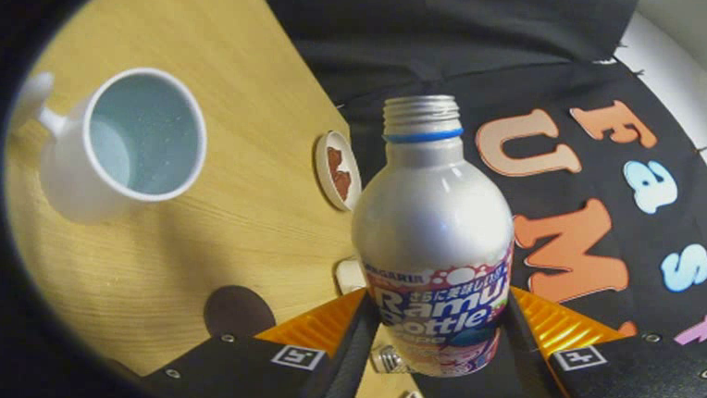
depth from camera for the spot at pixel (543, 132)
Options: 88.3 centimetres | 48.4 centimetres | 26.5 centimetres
88.3 centimetres
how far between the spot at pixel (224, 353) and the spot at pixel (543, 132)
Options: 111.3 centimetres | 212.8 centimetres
111.3 centimetres
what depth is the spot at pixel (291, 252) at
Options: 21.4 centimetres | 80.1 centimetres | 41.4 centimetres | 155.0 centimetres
41.4 centimetres
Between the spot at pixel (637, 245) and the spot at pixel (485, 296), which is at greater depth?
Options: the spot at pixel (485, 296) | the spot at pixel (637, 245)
the spot at pixel (637, 245)
